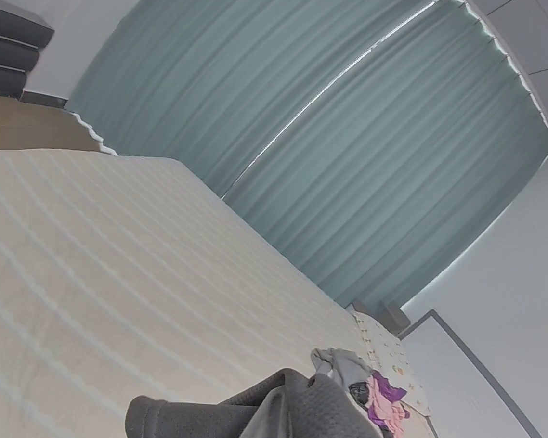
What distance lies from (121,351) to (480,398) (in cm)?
151.4

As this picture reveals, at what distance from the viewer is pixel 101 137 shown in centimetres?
183.7

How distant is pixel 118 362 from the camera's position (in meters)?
0.330

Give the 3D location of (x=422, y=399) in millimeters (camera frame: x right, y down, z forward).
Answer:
(789, 949, 966)

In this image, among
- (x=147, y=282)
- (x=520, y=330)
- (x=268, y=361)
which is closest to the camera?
(x=147, y=282)

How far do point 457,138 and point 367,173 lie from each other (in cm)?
79.4

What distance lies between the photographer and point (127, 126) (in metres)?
1.800

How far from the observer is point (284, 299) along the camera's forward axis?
1.009 m

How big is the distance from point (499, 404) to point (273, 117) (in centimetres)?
214.3

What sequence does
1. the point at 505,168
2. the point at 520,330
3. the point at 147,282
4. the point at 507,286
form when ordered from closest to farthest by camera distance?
the point at 147,282
the point at 520,330
the point at 507,286
the point at 505,168

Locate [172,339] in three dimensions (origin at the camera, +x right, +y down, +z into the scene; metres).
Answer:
(-0.213, 0.235, 0.452)

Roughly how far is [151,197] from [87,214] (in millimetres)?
339

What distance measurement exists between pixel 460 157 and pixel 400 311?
1.344 meters

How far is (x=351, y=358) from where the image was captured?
0.720 meters

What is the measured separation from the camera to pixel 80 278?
402mm

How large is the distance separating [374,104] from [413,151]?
1.426 feet

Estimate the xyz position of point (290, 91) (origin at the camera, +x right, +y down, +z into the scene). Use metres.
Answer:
(0.099, -0.884, 1.660)

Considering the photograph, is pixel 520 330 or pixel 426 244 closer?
pixel 520 330

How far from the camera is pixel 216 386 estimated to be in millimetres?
422

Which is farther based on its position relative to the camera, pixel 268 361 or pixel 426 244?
pixel 426 244

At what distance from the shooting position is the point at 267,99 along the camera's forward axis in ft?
5.519

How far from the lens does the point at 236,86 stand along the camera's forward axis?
1.685 m

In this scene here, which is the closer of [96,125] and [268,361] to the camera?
[268,361]
